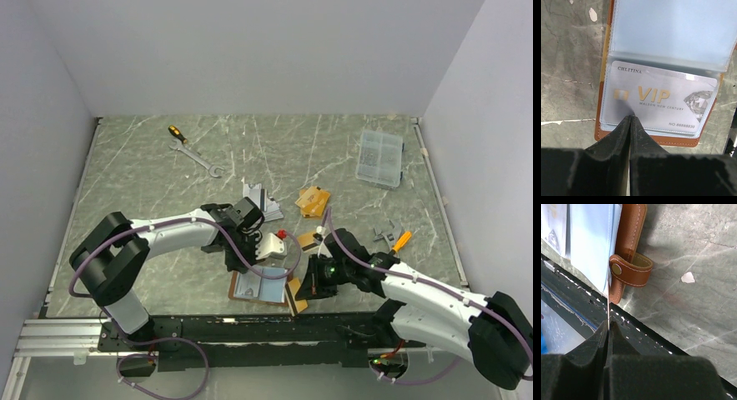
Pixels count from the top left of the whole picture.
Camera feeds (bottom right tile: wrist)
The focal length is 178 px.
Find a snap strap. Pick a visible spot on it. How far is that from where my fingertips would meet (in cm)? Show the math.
Where the fingertips would meet: at (610, 323), depth ≈ 14.9 cm
Snap strap: at (630, 269), depth ≈ 12.7 cm
Forward = object depth − fingertip depth = 12.7 − 14.9 = -2.2 cm
Right of the fingertips ≈ 1.6 cm
Down from the fingertips ≈ -4.1 cm
Total distance = √(forward² + right² + down²) = √((-2.2)² + 1.6² + (-4.1)²) = 4.9 cm
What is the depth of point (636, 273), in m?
0.128
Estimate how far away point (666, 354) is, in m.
0.182
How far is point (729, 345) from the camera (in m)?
0.129
